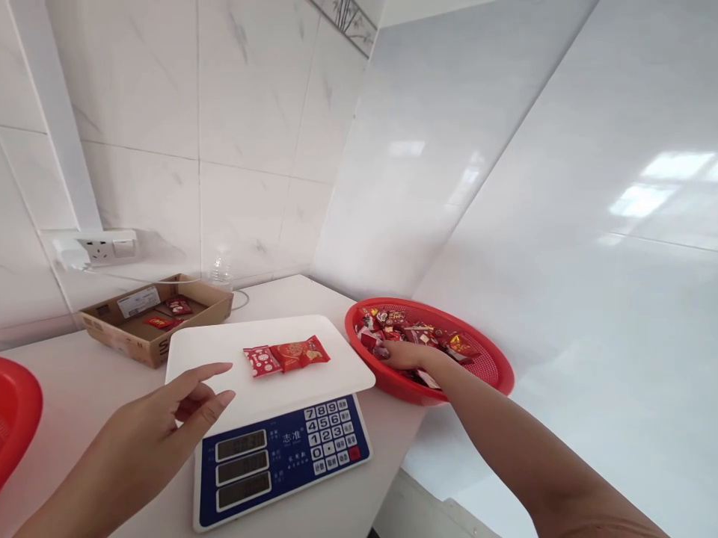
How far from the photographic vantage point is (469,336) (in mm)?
617

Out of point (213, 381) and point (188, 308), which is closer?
point (213, 381)

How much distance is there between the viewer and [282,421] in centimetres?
30.5

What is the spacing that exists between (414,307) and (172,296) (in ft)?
2.014

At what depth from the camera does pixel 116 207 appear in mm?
354

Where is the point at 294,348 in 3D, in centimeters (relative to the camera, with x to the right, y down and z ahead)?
(-11.0, 17.7, 38.5)

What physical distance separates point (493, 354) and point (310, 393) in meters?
0.429

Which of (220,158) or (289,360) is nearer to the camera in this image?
(289,360)

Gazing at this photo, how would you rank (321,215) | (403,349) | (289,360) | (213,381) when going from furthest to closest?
1. (321,215)
2. (403,349)
3. (289,360)
4. (213,381)

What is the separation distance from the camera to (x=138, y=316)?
443 millimetres

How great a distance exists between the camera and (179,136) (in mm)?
376

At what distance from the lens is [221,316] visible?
1.582 feet

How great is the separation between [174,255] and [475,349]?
2.444ft

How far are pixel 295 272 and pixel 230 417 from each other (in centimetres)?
67.2

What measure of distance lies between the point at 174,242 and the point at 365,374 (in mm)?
527

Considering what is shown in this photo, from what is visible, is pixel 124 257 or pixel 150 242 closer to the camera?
pixel 124 257

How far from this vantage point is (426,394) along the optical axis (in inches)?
16.86

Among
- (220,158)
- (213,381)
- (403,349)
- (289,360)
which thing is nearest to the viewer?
(213,381)

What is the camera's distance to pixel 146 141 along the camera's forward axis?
1.117 feet

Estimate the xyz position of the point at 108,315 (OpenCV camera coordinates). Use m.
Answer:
(-0.473, 0.118, 0.371)

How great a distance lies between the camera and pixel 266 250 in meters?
0.715

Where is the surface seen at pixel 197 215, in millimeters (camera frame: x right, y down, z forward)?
(-362, -161, 477)

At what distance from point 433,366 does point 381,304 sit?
279 mm
